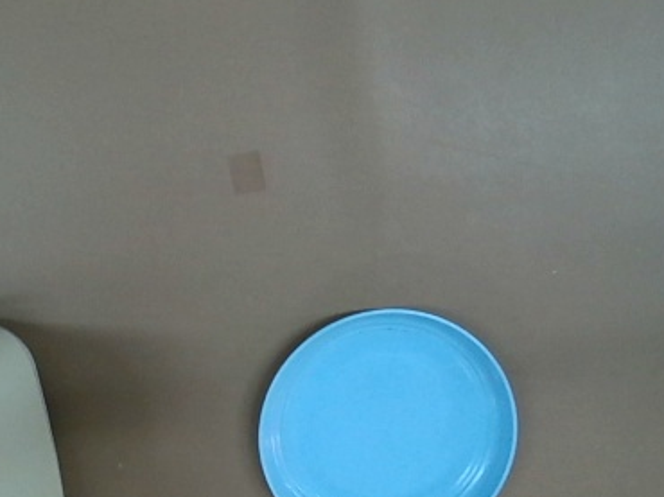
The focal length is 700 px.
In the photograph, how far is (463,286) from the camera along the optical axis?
55.0 centimetres

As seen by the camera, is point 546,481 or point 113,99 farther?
point 546,481

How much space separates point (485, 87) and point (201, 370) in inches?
11.89

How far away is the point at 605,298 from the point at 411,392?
169mm

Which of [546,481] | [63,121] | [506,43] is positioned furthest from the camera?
[546,481]

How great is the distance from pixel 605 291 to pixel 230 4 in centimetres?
35.9

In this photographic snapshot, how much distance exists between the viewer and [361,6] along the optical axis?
0.521m

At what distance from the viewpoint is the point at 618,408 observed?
0.574m

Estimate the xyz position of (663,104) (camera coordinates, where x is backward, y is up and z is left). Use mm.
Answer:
(-556, 107, -247)

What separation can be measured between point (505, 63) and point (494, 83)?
0.016 m

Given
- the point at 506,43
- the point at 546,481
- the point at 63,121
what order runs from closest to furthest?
1. the point at 63,121
2. the point at 506,43
3. the point at 546,481

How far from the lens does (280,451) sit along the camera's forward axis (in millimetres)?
528

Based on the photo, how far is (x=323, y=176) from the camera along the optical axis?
0.529 m

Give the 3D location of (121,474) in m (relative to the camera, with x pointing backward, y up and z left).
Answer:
(-0.528, -0.180, 0.167)

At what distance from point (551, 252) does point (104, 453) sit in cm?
38.3

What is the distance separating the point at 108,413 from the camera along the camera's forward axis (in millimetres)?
523

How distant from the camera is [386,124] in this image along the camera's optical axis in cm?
53.1

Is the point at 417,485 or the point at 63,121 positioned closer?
the point at 63,121

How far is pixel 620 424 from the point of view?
0.576m

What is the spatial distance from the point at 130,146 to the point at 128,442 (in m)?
0.229

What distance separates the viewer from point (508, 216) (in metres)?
0.549

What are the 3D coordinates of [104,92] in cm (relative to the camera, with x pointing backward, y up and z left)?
(-50.3, 11.4, 16.6)

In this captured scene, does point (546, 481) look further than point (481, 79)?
Yes
